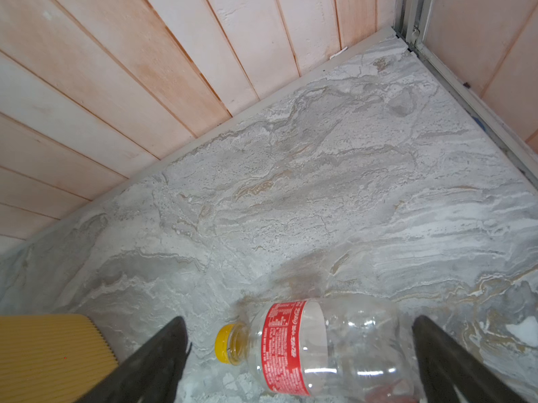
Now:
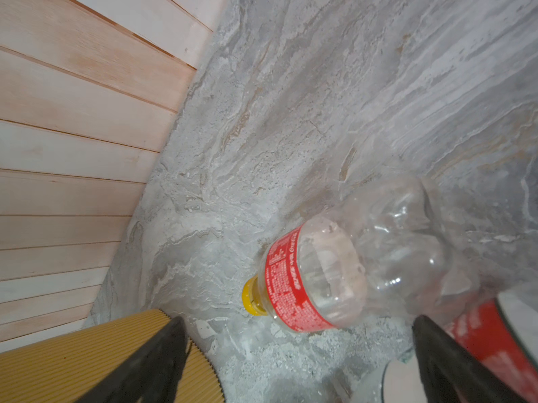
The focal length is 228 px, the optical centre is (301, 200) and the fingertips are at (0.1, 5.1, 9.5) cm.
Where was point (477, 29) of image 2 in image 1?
[440, 223]
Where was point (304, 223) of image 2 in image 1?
[301, 300]
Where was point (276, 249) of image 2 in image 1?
[277, 315]
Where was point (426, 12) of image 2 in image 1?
[416, 195]
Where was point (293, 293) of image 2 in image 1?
[287, 358]
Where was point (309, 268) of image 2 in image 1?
[305, 342]
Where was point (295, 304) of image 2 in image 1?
[285, 367]
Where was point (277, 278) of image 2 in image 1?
[275, 340]
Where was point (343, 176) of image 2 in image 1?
[334, 271]
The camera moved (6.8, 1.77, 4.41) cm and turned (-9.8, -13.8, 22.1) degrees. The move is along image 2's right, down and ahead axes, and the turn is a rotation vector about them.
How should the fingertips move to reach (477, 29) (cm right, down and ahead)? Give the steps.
Same point in image 1: (440, 223)
Lens distortion: small, but non-square pixels can throw off triangulation
Depth ≈ 12.8 cm
Right of the camera ≈ 9.9 cm
Down from the camera ≈ -9.0 cm
From the fingertips = (right, down, depth) − fingertips = (9.9, -9.0, 12.8) − (0.1, 5.1, 9.5) = (9.8, -14.1, 3.3) cm
Between the fingers? no
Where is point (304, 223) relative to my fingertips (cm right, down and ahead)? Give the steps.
Same point in image 1: (301, 300)
Lens distortion: small
Without the rotation = (301, 300) rotated by (9.8, 13.8, -22.1) degrees = (385, 243)
Parallax in x = 385 − 304 = 81 px
Pixels from centre = 385 − 301 = 84 px
Depth = (focal length × move right − pixels from centre × move ahead) / parallax = (228 × 6.8 − 84 × 4.41) / 81 = (1550.4 − 370.44) / 81 = 1179.96 / 81 = 14.6 cm
Right of the camera = (x − centre x) × depth / focal length = (304 − 301) × 14.6 / 228 = 0.2 cm
Down from the camera = (y − centre y) × depth / focal length = (223 − 200) × 14.6 / 228 = 1.5 cm
From the fingertips = (right, down, depth) − fingertips = (0.2, 1.5, 14.6) − (0.1, 5.1, 9.5) = (0.1, -3.6, 5.1) cm
Between the fingers? no
